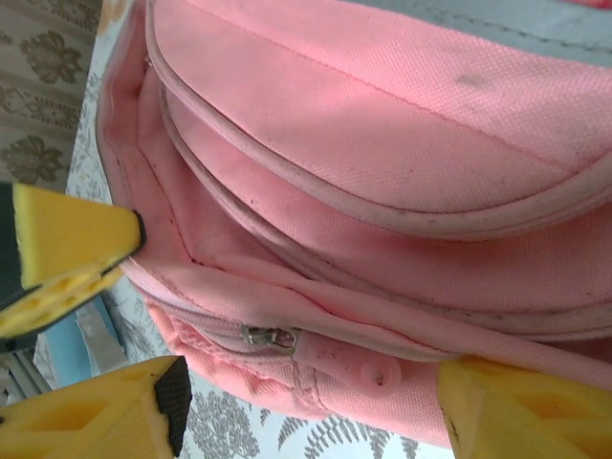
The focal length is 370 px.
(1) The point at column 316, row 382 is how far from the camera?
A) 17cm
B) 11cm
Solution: B
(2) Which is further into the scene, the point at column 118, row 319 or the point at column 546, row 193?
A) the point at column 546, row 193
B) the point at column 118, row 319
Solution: B
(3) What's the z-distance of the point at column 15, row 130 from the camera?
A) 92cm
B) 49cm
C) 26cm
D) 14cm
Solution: B
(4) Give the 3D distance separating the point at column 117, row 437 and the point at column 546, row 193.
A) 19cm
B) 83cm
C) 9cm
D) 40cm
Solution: C
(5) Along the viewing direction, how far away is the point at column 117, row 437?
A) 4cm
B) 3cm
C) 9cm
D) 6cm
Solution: D
